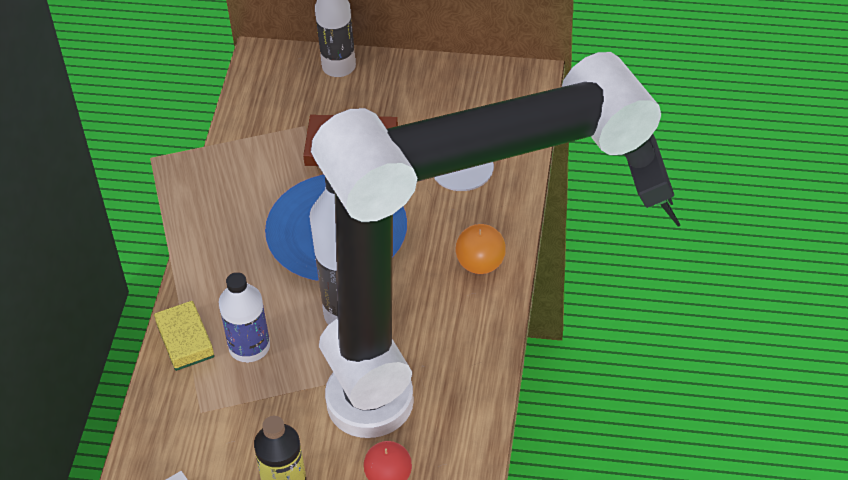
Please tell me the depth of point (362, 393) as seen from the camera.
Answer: 2.49 metres
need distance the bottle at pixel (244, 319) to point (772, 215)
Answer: 1.68 metres
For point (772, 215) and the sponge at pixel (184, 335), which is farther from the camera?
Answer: point (772, 215)
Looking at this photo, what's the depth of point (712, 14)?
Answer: 4.31 metres
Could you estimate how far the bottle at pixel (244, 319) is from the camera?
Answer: 2.59 metres
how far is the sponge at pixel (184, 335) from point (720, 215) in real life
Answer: 1.61 metres
